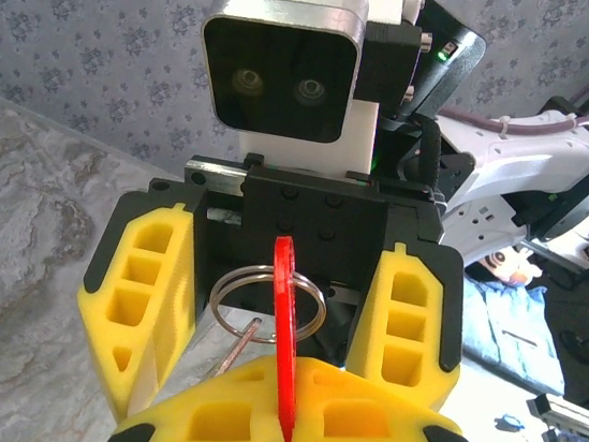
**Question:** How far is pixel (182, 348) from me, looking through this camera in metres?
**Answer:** 0.152 m.

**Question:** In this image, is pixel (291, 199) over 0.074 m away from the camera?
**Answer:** Yes.

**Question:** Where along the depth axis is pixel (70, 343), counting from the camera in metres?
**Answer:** 0.452 m.

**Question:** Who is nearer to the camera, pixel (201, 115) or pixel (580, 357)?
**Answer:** Pixel (201, 115).

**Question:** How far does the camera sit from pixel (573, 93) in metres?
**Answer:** 0.652 m.

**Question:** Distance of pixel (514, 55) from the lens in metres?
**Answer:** 0.623 m.

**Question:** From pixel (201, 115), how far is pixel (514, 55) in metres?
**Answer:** 0.496 m.

